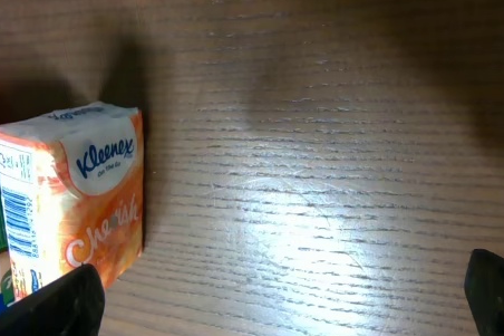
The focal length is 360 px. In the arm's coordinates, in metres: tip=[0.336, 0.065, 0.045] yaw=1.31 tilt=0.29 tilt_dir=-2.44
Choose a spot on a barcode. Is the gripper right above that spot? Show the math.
Barcode: pixel (16, 201)
Going straight down, the gripper lands at: (308, 206)
Error right in the image ≈ -0.089 m
Error up in the image ≈ 0.013 m
Image right, in the arm's axes = (cos(yaw), sin(yaw)) = (cos(1.31), sin(1.31)) = (0.258, 0.966)
Image up, in the arm's axes = (-sin(yaw), cos(yaw)) = (-0.966, 0.258)
Move = error right · image right + error up · image up = -0.089 · (0.258, 0.966) + 0.013 · (-0.966, 0.258) = (-0.036, -0.083) m
Goal = tip + move = (0.336, 0.065) + (-0.036, -0.083) = (0.300, -0.018) m
Distance to move = √((-0.036)² + (-0.083)²) = 0.090 m
Lined up (within 0.02 m)? 0.090 ≥ 0.02, so no
